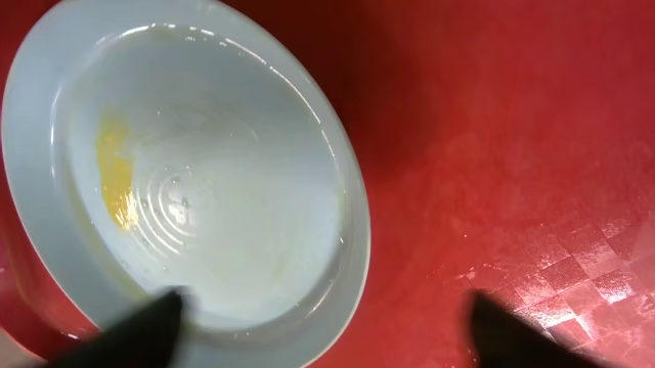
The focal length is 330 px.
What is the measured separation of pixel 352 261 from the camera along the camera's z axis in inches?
5.86

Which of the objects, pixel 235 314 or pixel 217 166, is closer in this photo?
pixel 217 166

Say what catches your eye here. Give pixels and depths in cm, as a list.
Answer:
- tray [491,153]: 12.3 cm
- plate [206,174]: 15.5 cm

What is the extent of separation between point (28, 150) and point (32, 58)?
0.051 meters

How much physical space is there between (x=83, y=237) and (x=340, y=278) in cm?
15.2

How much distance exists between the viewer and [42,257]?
0.196 m

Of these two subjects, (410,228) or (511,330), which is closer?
(511,330)

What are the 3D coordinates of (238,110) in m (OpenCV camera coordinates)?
(-0.035, -0.030, 0.137)

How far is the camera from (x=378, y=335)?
0.160m

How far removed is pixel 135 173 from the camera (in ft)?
0.545

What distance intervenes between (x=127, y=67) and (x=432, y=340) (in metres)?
0.185

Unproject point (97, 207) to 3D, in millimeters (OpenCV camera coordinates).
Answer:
(-125, 13, 182)

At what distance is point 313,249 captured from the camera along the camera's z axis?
0.501 feet

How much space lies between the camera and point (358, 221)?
142 mm

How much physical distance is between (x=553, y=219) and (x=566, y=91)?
0.047 m

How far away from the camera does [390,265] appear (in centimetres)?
14.8

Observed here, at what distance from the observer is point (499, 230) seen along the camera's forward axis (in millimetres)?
130

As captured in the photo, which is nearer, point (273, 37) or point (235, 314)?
point (273, 37)
